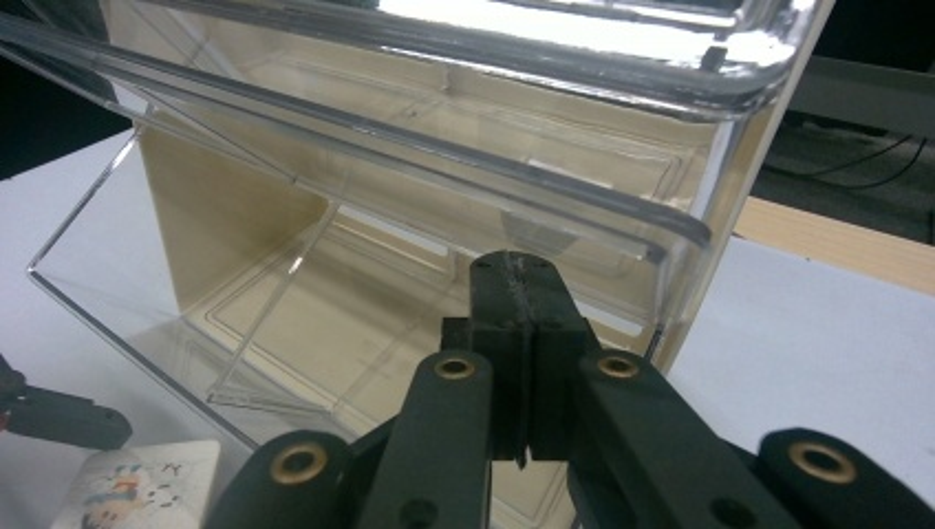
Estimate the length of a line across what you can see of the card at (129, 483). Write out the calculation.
True size ≈ 6.0 cm
Endpoints: (73, 483), (212, 483)
Size in the image = 212 − 73 = 139 px
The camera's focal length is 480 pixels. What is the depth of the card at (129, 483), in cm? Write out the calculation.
Distance from the camera = focal length × true size ÷ size in the image = 480 × 6.0 ÷ 139 = 20.7 cm
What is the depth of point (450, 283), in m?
0.316
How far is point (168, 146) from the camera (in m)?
0.257
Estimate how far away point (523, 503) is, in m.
0.211
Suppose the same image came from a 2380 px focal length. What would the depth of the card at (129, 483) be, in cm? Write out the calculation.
Distance from the camera = focal length × true size ÷ size in the image = 2380 × 6.0 ÷ 139 = 102.7 cm
